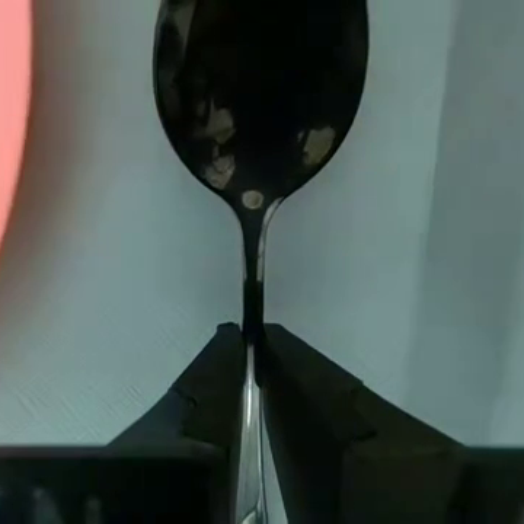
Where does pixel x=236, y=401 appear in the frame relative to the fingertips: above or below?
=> below
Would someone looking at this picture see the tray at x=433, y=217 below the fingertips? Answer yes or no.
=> no
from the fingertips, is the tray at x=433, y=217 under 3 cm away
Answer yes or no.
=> no
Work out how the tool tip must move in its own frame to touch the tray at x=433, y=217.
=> right by 3.9 cm, up by 2.8 cm, forward by 0.8 cm
